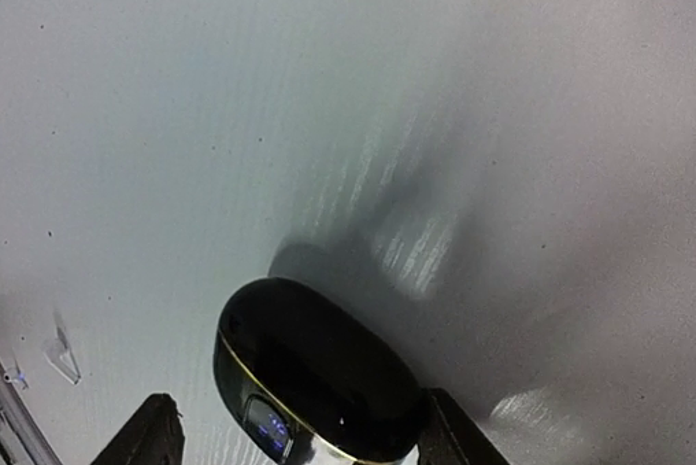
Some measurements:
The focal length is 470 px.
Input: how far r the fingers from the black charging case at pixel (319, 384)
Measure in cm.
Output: 1.5 centimeters
